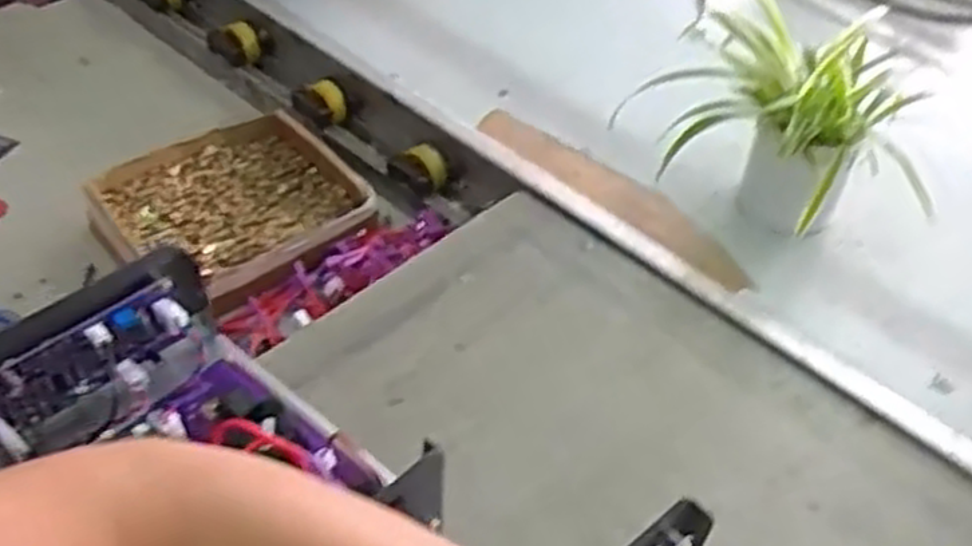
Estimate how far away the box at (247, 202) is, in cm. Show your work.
Opposite edges: (118, 262), (315, 135)
True size ≈ 22.1 cm
Apparent size = √((315 - 118)² + (262 - 135)²) = 234 px
Focal length ≈ 970 px
Distance = focal length × true size / apparent size = 970 × 22.1 / 234 = 91.6 cm
